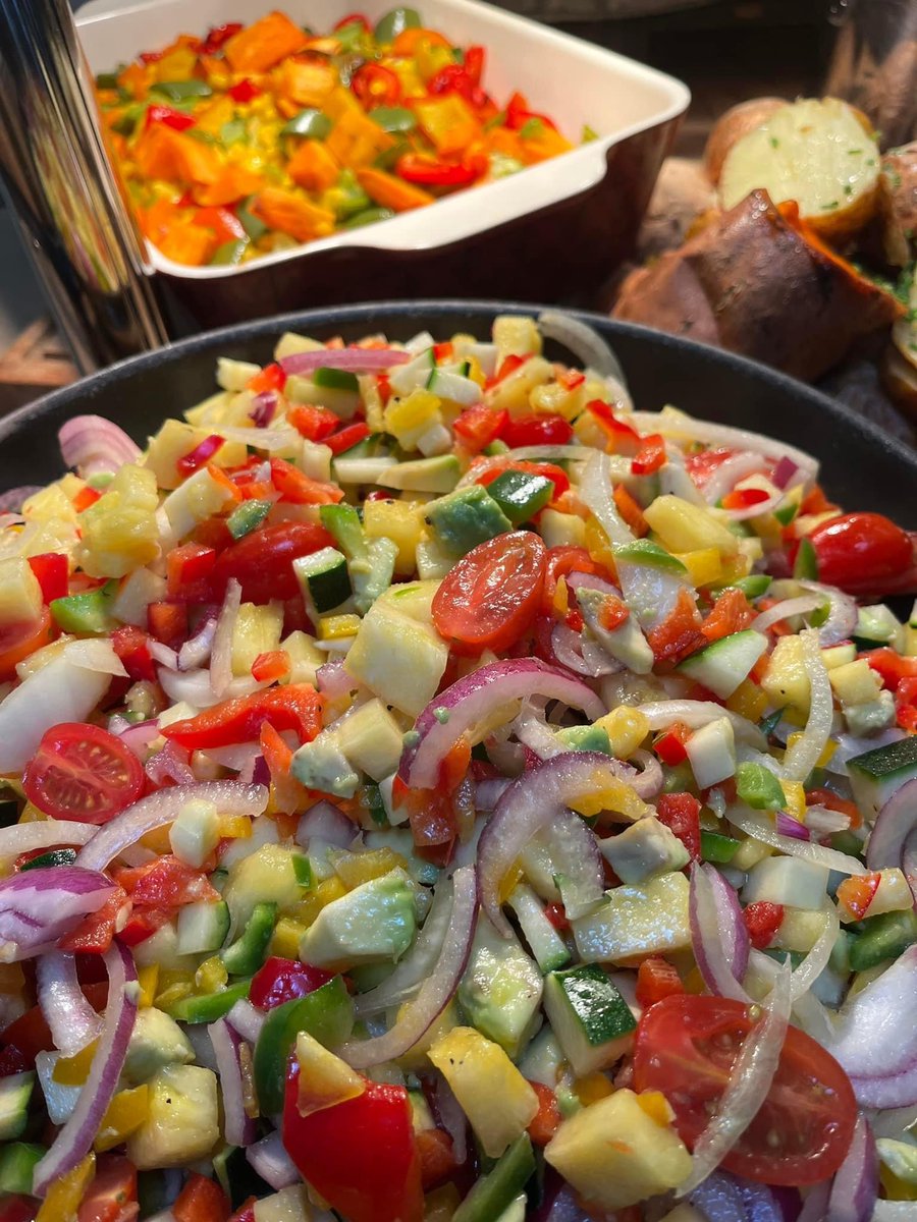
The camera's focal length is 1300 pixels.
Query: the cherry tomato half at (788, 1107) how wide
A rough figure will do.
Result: My estimate is 1 inch.
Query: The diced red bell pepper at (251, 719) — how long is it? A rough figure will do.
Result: 1 inch or so.
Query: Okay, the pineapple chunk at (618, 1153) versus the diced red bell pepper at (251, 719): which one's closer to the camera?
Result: The pineapple chunk, it seems.
